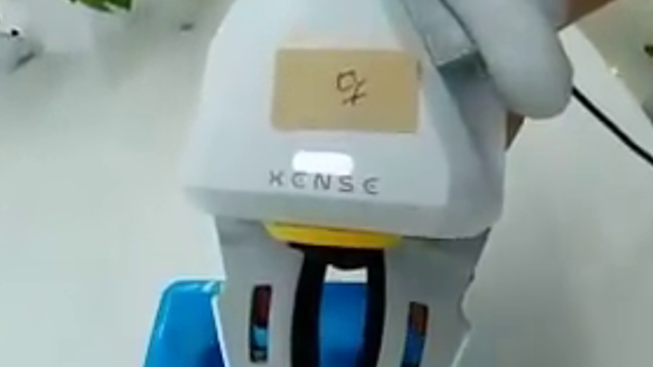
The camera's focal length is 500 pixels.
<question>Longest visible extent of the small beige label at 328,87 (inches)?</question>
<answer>Roughly 1 inch</answer>
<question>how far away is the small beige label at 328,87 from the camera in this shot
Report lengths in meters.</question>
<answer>Roughly 0.08 meters</answer>
